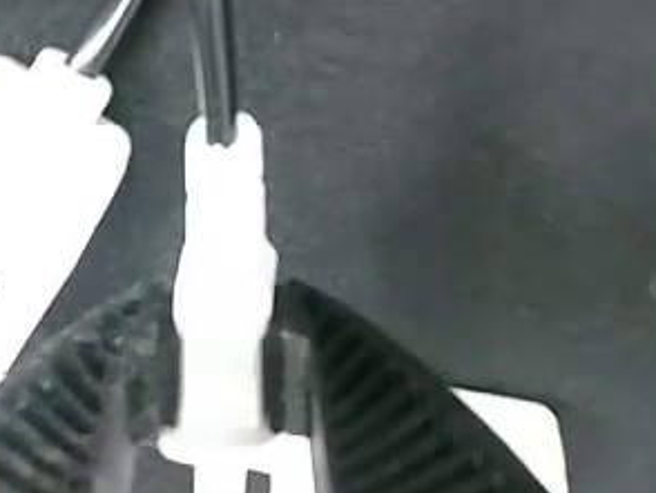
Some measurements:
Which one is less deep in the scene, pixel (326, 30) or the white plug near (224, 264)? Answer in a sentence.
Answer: Of pixel (326, 30) and the white plug near (224, 264), the one in front from the camera's view is the white plug near (224, 264).
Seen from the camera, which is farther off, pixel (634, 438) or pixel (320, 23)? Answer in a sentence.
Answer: Ranking pixel (634, 438) and pixel (320, 23) by depth, the farther comes out as pixel (634, 438).
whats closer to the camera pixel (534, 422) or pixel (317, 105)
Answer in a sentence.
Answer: In this photo, of pixel (534, 422) and pixel (317, 105), the one closer to the camera is pixel (317, 105).
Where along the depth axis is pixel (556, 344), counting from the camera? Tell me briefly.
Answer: Pixel (556, 344) appears at a camera distance of 18.3 centimeters.
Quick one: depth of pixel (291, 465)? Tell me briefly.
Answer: The photo places pixel (291, 465) at a depth of 17.9 centimeters.
